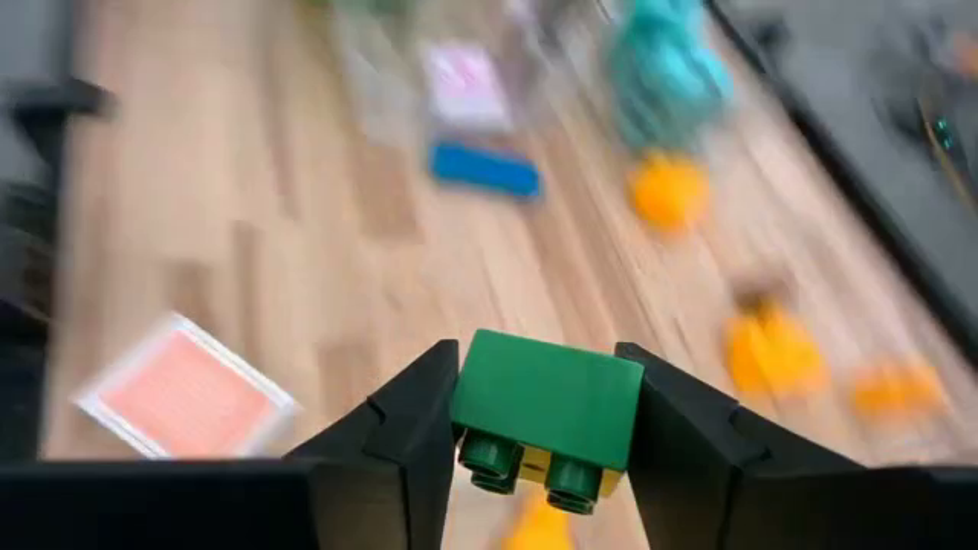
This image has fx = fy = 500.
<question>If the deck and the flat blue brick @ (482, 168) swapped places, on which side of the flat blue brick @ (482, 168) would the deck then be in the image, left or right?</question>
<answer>right</answer>
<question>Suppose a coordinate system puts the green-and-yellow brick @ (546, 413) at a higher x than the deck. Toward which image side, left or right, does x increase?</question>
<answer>right</answer>
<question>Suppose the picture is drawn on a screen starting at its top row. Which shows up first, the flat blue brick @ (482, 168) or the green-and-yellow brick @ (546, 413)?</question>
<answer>the flat blue brick</answer>
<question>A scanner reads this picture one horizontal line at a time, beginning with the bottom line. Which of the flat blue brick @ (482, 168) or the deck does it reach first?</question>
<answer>the deck</answer>
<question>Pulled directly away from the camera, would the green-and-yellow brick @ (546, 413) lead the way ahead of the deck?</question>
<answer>no</answer>
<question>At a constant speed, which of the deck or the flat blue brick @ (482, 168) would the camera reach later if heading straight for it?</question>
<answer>the flat blue brick</answer>
